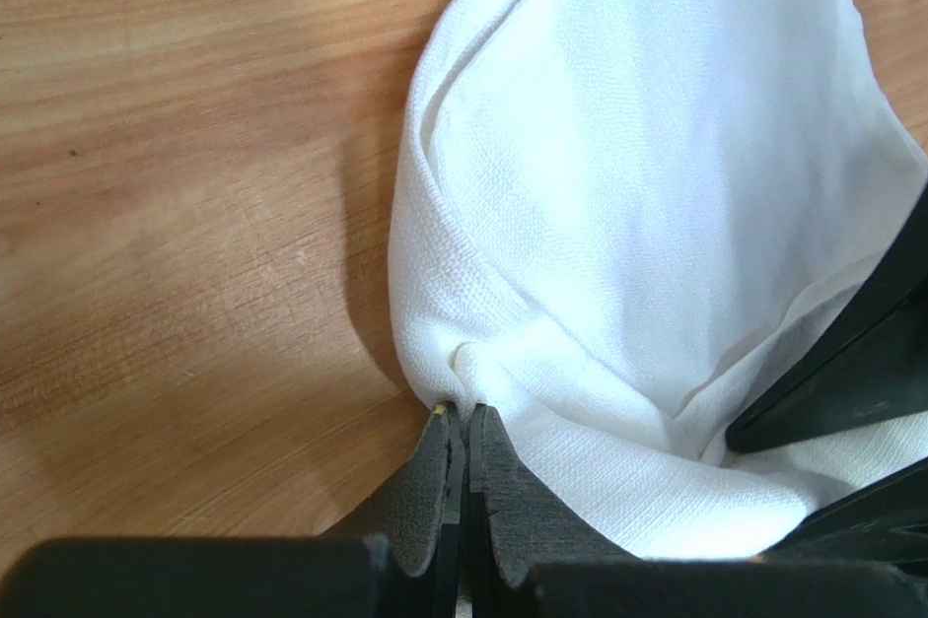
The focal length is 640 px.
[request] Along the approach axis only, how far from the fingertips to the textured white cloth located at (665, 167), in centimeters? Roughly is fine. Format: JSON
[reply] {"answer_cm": 8}
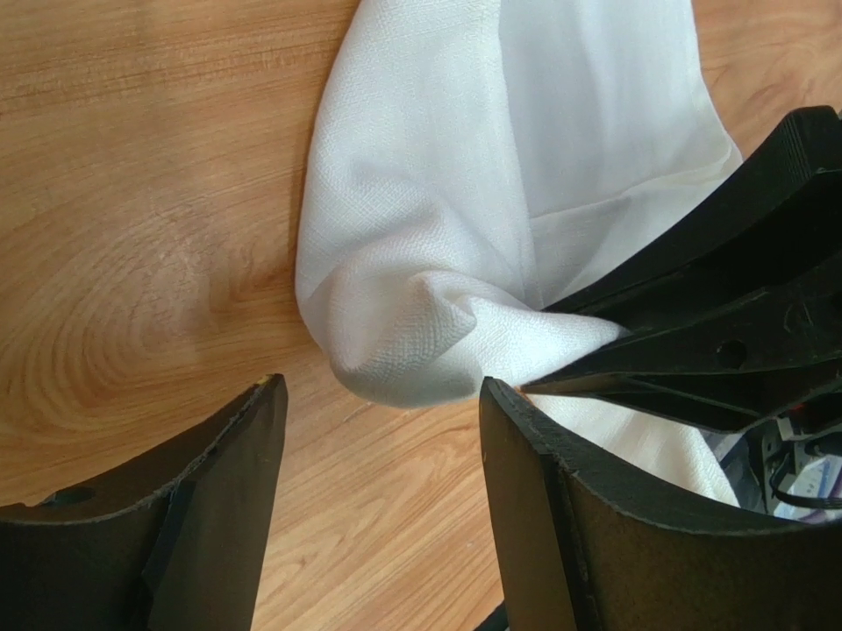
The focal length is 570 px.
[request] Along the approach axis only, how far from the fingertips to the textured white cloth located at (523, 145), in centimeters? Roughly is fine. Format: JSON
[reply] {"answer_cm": 12}
